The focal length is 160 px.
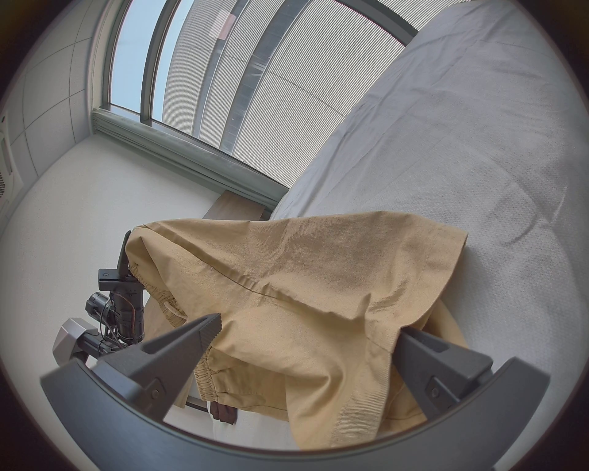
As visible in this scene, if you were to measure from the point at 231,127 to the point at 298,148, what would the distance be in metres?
0.56

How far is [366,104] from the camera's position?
0.49m

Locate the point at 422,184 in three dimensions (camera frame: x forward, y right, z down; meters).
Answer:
(0.147, 0.148, -0.058)

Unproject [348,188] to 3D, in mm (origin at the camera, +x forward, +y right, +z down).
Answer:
(318, 115, -97)

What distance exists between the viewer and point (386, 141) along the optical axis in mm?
254

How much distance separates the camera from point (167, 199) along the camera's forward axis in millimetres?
1072

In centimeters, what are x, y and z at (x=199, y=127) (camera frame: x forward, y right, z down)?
(106.5, -80.4, -91.2)

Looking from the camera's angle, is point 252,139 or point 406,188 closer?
point 406,188

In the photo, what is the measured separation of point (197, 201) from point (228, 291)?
52.50 inches

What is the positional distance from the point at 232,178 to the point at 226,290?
121.6 centimetres

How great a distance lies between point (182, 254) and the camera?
0.588 feet

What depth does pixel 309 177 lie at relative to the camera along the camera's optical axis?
2.488 ft

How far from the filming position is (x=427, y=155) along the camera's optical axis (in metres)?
0.15

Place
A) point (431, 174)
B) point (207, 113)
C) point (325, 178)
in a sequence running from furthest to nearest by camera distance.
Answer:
point (207, 113) > point (325, 178) > point (431, 174)

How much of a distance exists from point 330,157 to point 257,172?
0.90 metres

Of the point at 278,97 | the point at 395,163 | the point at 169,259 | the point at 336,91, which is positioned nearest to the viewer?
the point at 169,259

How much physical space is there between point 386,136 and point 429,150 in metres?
0.14

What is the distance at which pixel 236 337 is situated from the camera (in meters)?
0.13

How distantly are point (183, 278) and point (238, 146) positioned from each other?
4.227 ft

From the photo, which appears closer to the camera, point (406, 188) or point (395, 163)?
point (406, 188)

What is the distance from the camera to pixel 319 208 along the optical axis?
0.41 meters

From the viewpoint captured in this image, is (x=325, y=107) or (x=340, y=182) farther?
(x=325, y=107)

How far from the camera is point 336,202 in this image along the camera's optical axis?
13.25 inches
